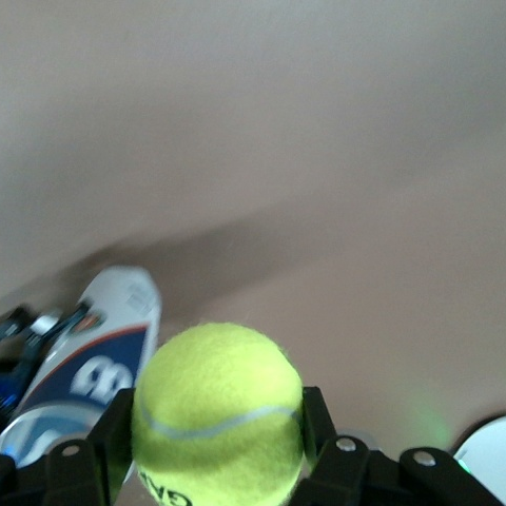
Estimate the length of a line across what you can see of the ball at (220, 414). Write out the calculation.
Real size: about 5.8 cm
Opposite edges: (132, 414), (302, 414)
Size in pixels = 302 - 132 = 170 px
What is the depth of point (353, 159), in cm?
38.8
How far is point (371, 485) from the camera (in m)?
0.102
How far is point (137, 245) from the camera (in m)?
0.401
